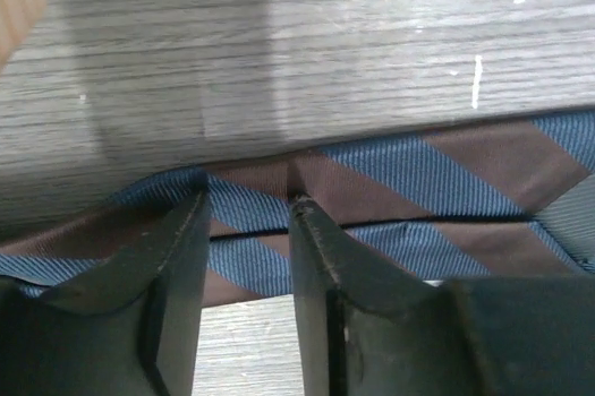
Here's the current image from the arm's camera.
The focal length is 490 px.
how far the striped fabric at pixel 464,198 from gripper fingers
=> around 68 millimetres
